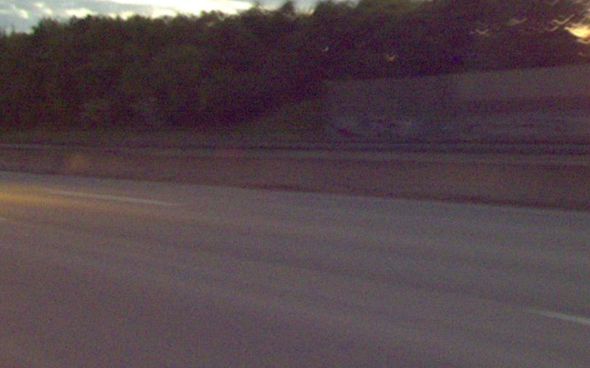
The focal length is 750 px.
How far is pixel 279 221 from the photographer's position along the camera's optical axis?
1376cm

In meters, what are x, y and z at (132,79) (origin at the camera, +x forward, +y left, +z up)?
(79.81, 16.56, 10.56)

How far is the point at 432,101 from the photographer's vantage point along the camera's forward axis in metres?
44.5

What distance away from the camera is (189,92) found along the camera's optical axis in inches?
2933

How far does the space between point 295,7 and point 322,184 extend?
5389 centimetres

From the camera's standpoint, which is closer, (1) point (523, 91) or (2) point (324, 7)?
(1) point (523, 91)

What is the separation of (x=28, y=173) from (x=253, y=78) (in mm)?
37548

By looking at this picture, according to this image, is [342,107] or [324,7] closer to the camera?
[342,107]

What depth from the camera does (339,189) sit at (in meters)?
18.9

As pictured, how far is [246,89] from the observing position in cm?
6533

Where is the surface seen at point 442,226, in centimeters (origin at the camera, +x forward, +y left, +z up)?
(1265, -251, -71)

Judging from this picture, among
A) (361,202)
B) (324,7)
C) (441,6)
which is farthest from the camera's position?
(324,7)

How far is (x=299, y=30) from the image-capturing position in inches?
2743

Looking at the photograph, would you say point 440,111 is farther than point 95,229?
Yes

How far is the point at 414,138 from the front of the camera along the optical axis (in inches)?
1801

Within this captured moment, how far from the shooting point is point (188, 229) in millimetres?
12772

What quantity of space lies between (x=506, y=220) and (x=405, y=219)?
6.13 ft

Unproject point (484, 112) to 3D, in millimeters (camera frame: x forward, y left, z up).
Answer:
(41718, -10761, 3928)

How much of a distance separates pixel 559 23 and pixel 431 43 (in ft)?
31.5

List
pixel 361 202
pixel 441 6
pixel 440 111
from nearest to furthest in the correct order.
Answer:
pixel 361 202, pixel 440 111, pixel 441 6

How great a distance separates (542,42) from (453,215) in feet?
126

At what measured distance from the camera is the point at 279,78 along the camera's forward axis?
216ft

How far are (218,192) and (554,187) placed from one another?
10.6 m
